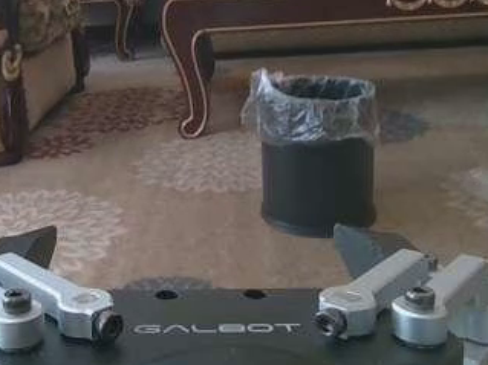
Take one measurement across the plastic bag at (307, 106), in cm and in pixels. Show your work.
True span ≈ 25.5 cm
Edge pixels: (244, 106), (375, 106)
Span in the image = 375 − 244 = 131 px
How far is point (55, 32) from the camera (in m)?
1.883
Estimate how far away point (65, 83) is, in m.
2.199
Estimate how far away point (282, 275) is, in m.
1.007
